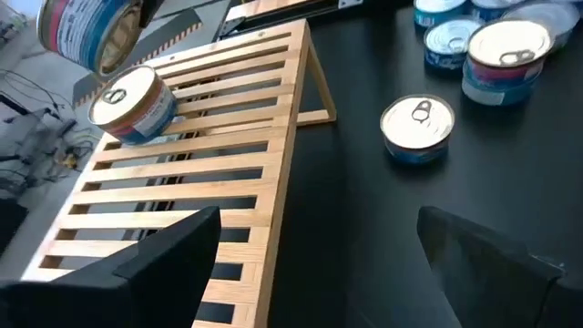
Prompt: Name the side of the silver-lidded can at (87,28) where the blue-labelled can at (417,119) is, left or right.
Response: right

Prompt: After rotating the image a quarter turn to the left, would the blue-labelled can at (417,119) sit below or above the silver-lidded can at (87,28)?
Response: above

